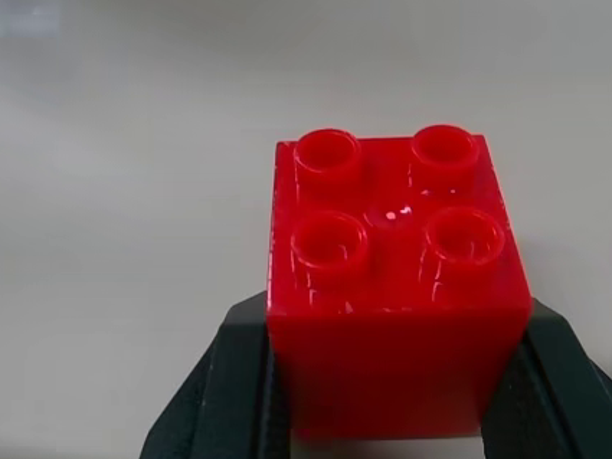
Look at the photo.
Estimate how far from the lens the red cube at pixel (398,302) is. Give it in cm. About 6.7cm from the camera.
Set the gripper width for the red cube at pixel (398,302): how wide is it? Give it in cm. Looks like 3.1cm.
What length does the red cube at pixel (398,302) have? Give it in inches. around 1.7in
